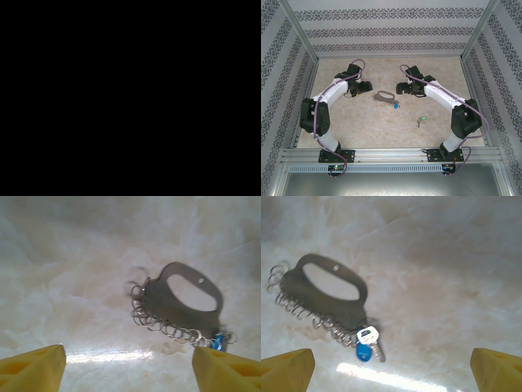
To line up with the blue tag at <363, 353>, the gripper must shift left.
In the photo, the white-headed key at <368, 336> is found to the left of the gripper.
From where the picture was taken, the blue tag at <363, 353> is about 21.5 cm away.
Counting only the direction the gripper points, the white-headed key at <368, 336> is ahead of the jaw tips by 9.8 cm.
